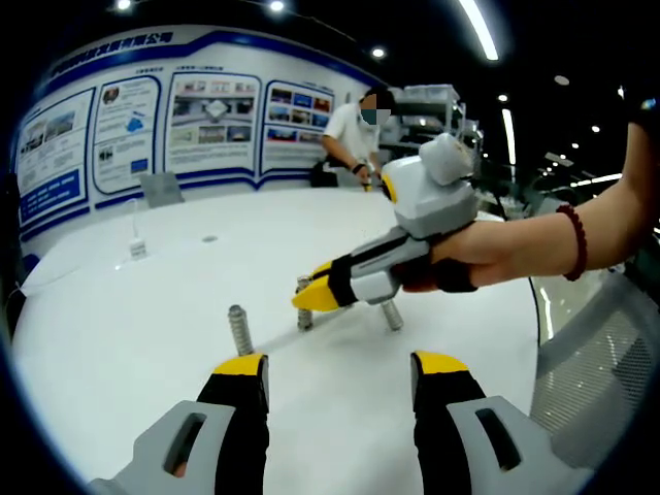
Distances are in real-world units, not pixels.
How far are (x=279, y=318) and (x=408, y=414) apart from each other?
17.1 cm

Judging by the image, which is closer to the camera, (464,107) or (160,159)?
(160,159)

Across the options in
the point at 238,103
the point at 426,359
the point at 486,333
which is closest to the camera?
the point at 426,359

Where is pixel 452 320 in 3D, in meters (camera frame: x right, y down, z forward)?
(0.155, 0.090, 0.251)

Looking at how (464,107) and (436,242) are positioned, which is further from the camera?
(464,107)

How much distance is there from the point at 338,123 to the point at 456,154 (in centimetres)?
143.2

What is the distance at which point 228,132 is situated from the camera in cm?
172.5

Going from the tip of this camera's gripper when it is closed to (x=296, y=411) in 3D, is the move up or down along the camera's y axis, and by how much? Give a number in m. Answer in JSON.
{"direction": "down", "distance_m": 0.065}

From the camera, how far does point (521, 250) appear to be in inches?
4.98

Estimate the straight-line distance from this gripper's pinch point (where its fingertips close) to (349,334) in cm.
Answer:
11.4

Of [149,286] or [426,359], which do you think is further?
[149,286]

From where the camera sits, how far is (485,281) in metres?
0.16

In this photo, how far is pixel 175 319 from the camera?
20.4cm

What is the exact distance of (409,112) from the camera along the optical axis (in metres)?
2.29

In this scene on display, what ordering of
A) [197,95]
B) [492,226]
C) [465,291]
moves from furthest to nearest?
[197,95]
[465,291]
[492,226]

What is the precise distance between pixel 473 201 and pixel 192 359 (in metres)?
0.29

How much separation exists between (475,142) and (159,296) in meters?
4.04

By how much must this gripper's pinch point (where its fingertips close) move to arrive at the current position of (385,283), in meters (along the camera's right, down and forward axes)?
(0.034, -0.036, 0.044)

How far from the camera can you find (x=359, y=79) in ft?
8.08

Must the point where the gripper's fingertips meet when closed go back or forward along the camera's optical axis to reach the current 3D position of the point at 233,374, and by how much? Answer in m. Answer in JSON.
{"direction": "back", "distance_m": 0.037}

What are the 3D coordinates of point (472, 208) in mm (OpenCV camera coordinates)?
(111, -35, 149)

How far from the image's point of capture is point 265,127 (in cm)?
196.3

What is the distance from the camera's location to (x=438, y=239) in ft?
0.53

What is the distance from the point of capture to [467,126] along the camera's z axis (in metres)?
2.55

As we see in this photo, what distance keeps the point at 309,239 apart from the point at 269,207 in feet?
1.15

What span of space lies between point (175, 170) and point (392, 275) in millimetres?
2175

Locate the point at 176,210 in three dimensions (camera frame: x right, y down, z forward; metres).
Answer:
(-0.617, -0.163, 0.678)
